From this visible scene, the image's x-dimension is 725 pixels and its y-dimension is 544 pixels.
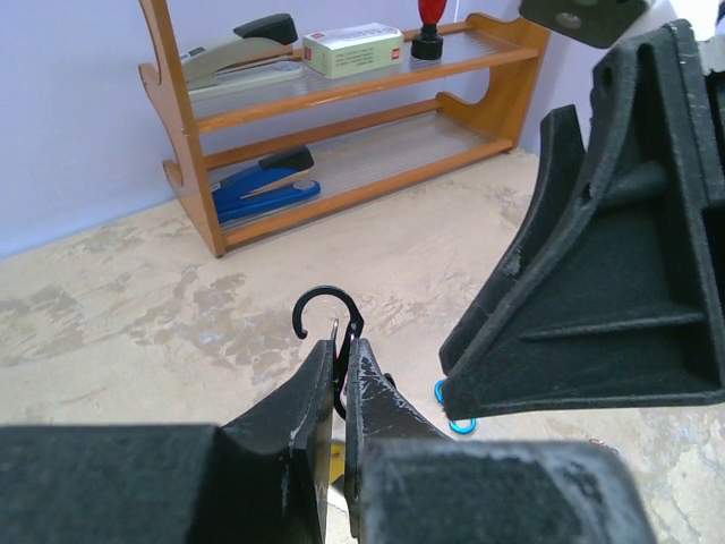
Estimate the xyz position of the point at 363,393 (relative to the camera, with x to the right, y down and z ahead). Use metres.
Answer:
(-0.001, 0.026, 0.095)

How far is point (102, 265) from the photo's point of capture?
1.593ft

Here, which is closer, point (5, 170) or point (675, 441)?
point (675, 441)

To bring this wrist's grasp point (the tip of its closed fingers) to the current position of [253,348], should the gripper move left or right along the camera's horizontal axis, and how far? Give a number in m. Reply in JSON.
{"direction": "left", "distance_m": 0.100}

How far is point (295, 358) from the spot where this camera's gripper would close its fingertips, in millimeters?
272

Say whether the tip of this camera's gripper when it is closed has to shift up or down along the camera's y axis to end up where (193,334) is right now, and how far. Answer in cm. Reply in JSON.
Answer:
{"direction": "down", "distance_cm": 3.2}

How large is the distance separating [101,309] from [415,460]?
49.2 cm

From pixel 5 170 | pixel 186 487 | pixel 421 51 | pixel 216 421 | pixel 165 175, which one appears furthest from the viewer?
pixel 165 175

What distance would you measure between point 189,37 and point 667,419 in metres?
0.635

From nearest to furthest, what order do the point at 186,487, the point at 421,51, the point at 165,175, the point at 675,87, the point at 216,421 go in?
the point at 186,487
the point at 675,87
the point at 216,421
the point at 421,51
the point at 165,175

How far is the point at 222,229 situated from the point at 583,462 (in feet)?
1.737

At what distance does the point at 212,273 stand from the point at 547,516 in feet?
1.610

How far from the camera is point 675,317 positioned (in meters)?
0.120

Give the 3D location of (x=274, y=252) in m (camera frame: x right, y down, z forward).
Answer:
(-0.109, -0.028, 0.513)

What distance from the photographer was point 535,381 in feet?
0.457

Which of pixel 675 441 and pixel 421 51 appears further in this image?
pixel 421 51

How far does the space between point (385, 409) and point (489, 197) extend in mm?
569

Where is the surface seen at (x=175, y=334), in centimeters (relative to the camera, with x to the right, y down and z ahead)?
(-18.6, 5.7, 42.2)

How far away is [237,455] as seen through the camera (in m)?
0.039

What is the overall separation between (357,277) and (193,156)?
205 millimetres

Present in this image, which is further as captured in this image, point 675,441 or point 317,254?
point 317,254

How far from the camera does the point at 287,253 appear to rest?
0.512 metres

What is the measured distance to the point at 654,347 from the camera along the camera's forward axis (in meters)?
0.130

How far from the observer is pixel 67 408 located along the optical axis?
363mm

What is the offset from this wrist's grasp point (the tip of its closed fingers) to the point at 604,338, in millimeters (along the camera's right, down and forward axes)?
(81, -6, -13)

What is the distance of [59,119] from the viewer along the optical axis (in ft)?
1.580

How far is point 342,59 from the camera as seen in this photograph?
489mm
